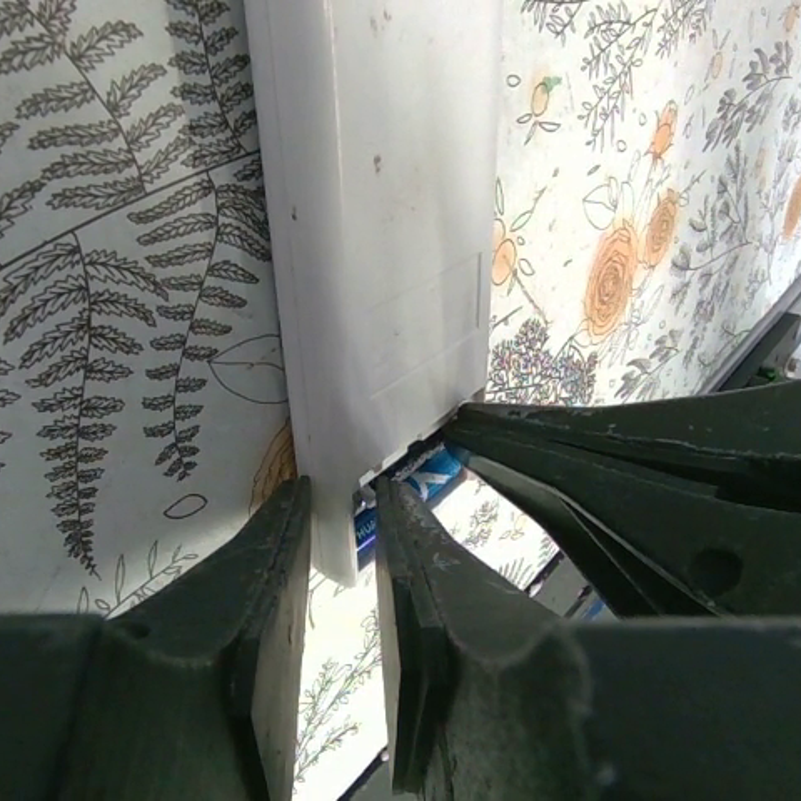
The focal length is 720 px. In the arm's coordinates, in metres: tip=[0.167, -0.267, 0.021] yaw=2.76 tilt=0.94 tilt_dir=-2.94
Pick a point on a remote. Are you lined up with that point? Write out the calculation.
Remote: at (377, 219)
Where the gripper would land if lowered vertically: (351, 498)
Gap right in the picture ≈ 0.002 m
Gap up in the picture ≈ 0.058 m
Picture right, in the arm's axes = (cos(yaw), sin(yaw)) = (cos(2.76), sin(2.76)) = (-0.928, 0.372)
Picture up, in the arm's axes = (-sin(yaw), cos(yaw)) = (-0.372, -0.928)
Move = gap right × picture right + gap up × picture up = 0.002 × (-0.928, 0.372) + 0.058 × (-0.372, -0.928) = (-0.023, -0.053) m
New position = tip + move = (0.167, -0.267) + (-0.023, -0.053) = (0.144, -0.320) m
Distance to move = √((-0.023)² + (-0.053)²) = 0.058 m
Lined up (within 0.02 m)? 0.058 ≥ 0.02, so no
